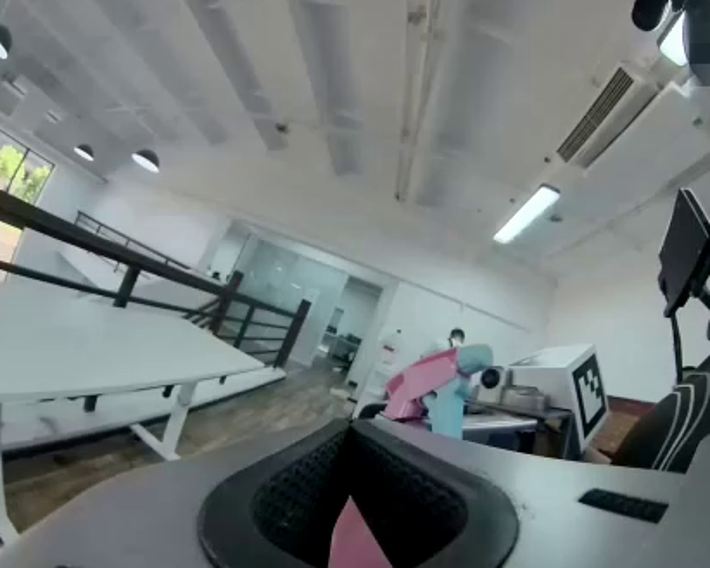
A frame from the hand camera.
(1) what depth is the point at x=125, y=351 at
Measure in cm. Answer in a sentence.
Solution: The point at x=125, y=351 has a depth from the camera of 66.8 cm.
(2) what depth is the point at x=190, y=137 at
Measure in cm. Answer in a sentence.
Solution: The point at x=190, y=137 has a depth from the camera of 465.5 cm.
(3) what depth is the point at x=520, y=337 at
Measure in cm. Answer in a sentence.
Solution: The point at x=520, y=337 has a depth from the camera of 380.5 cm.
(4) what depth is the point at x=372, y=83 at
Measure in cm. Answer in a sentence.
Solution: The point at x=372, y=83 has a depth from the camera of 260.7 cm.
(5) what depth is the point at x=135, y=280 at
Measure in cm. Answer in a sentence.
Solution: The point at x=135, y=280 has a depth from the camera of 109.1 cm.
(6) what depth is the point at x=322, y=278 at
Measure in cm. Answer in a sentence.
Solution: The point at x=322, y=278 has a depth from the camera of 625.6 cm.
